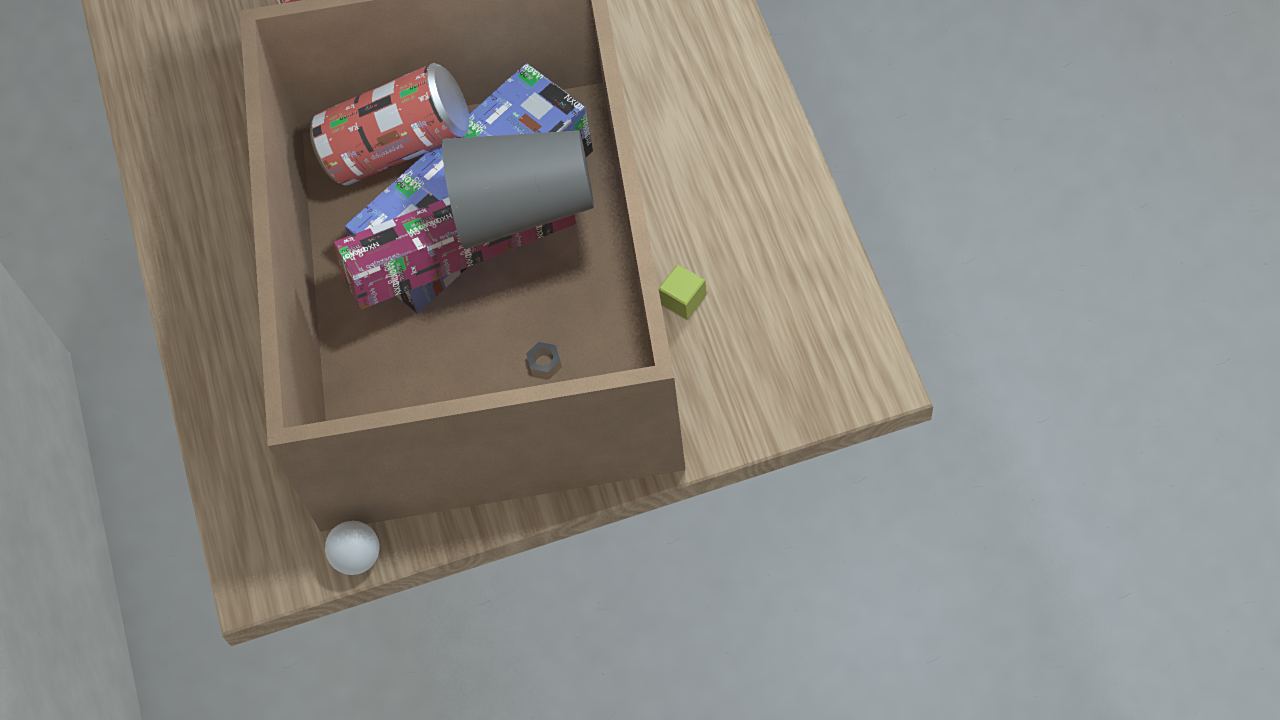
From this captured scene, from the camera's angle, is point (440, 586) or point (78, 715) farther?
point (440, 586)

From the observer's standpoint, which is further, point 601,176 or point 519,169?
point 601,176

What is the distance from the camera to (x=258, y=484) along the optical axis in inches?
59.90

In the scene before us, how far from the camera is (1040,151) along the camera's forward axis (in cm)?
269.4

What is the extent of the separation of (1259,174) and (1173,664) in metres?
0.75

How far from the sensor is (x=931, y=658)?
236.6 centimetres

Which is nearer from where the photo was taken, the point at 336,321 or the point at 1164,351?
the point at 336,321

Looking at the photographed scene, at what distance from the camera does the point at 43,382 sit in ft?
8.03

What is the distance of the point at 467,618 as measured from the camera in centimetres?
243.4

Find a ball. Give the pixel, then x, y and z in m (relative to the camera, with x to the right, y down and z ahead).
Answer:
[352, 547], at (-0.225, 0.147, 1.446)

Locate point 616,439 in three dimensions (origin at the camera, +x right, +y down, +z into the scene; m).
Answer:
(-0.018, 0.061, 1.428)

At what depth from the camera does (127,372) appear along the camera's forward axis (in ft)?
8.65

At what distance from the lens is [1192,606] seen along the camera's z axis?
2372mm

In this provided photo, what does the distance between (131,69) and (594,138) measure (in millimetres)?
445

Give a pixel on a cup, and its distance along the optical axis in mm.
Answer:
[514, 182], 1414 mm

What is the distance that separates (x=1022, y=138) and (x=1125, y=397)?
0.43 m

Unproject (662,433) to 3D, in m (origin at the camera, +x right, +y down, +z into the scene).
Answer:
(0.017, 0.057, 1.431)

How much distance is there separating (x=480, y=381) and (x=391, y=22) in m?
0.31

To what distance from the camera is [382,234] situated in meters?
1.49
